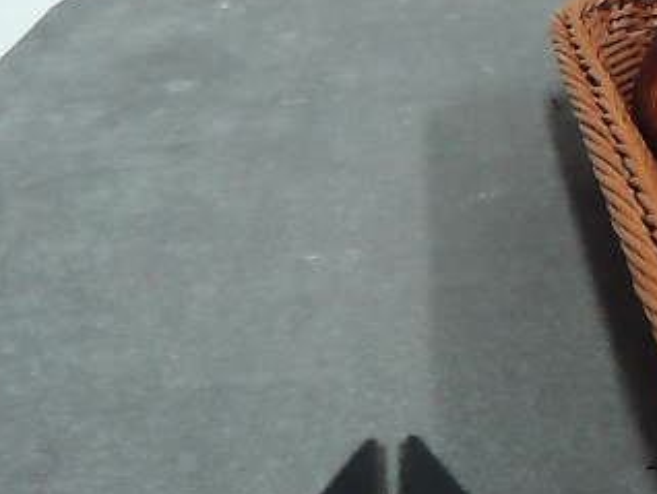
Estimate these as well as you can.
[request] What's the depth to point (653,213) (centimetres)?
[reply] 26.5 cm
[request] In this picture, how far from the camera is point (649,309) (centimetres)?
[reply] 23.4 cm
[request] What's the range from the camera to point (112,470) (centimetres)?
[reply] 29.3 cm
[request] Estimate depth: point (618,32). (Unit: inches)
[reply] 16.1 in
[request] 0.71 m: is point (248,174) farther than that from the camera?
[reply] nope
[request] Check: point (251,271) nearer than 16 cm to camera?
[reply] nope
